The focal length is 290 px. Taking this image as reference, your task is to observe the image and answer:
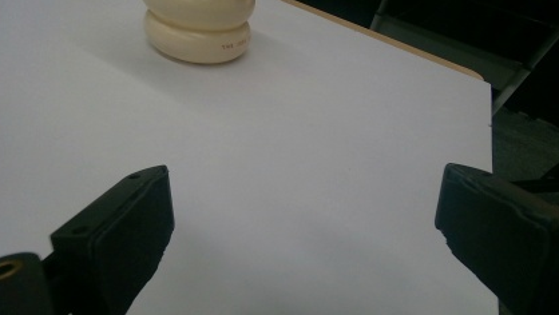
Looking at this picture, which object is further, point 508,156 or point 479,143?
point 508,156

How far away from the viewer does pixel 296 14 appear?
1.458 feet

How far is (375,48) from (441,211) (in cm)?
37.0

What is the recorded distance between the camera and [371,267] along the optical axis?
0.162m

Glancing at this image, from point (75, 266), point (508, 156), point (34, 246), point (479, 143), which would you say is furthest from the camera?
point (508, 156)

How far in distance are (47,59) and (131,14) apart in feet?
0.418

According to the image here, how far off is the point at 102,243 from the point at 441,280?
0.574 feet

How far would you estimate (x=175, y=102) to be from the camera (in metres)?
0.231

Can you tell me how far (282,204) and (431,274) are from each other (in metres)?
0.094

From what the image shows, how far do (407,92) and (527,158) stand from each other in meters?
1.794

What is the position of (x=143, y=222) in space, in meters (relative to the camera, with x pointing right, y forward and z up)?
(-0.035, 0.074, -0.017)

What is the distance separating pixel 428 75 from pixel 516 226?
1.188 ft

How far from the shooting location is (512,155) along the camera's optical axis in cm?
159.9

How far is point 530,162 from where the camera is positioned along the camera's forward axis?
1.590 metres

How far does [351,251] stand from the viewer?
6.54 inches

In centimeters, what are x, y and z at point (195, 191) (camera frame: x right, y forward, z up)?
(-5.0, 17.4, -2.0)

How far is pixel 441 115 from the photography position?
0.995 ft

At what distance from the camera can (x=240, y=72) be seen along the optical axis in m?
0.284

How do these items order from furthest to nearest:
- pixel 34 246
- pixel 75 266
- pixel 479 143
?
pixel 479 143
pixel 34 246
pixel 75 266

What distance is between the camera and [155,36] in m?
0.263

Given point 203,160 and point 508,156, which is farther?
point 508,156

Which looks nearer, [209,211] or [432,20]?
[209,211]

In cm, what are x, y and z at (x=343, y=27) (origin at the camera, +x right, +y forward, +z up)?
(9.7, 44.4, 20.0)
